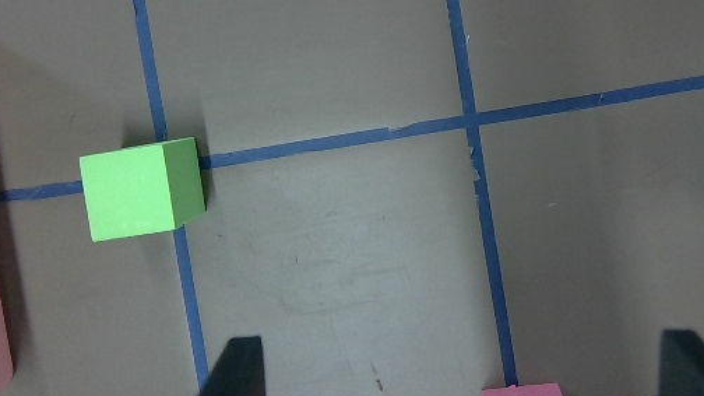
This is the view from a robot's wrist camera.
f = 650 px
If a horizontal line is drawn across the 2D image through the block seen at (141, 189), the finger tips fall below it.
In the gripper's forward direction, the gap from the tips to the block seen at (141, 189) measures 28.7cm.
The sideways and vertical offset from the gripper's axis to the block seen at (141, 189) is 19.9cm left and 2.7cm down.
